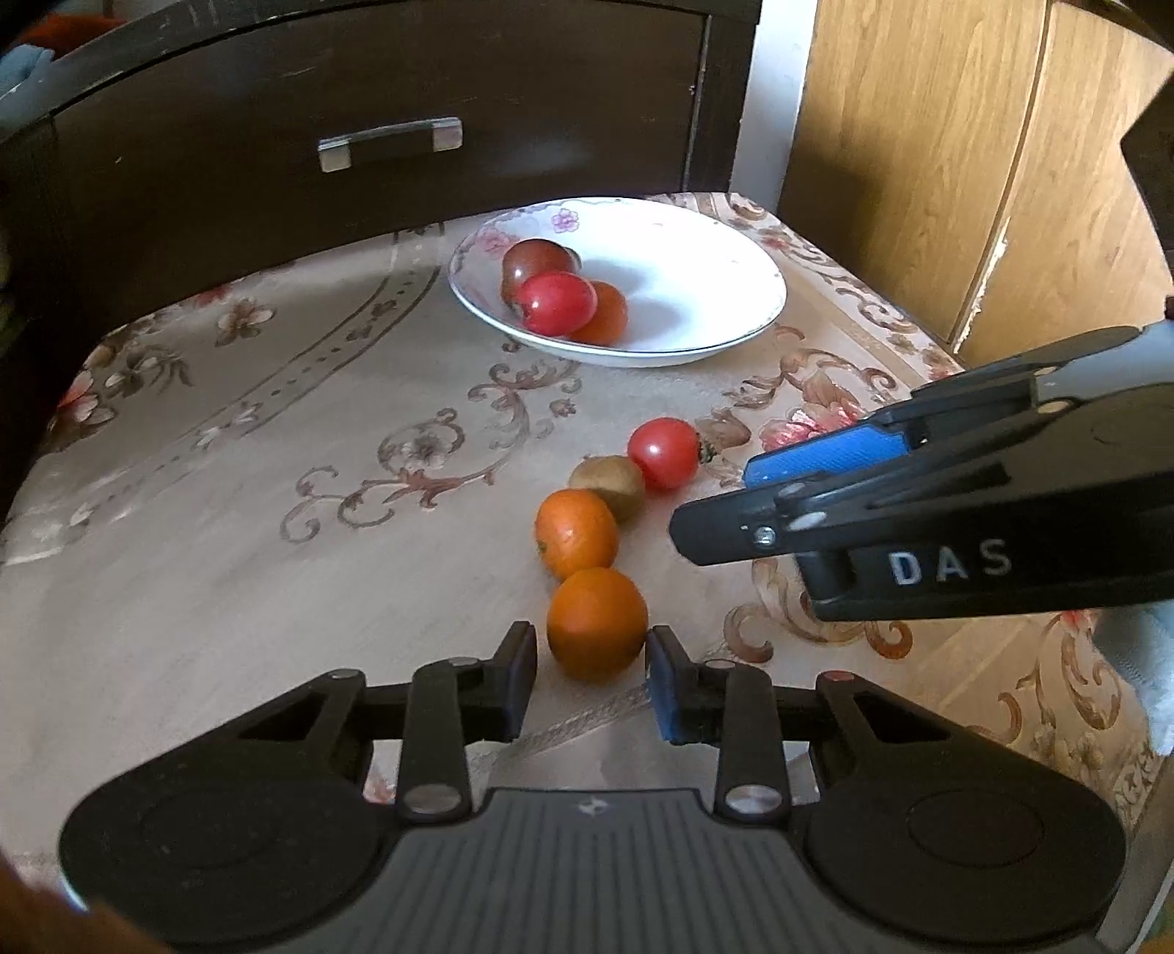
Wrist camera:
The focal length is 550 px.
- hey, quick one: if someone slid the orange fruit at column 596, row 617 over to the white bowl at column 703, row 289, would it be getting closer to the camera or farther from it?
- farther
- Looking at the gripper camera image, is the orange fruit at column 596, row 617 narrower than 1 centimeter? Yes or no?
- no
- Camera directions only: what left/right, up/down and forward/back move takes the small red tomato at column 556, row 303 to the orange fruit at column 596, row 617?
- right: 2 centimeters, down: 12 centimeters, back: 7 centimeters
- Vertically in the image, from the white bowl at column 703, row 289 to the orange fruit at column 596, row 617: up or down?
- down
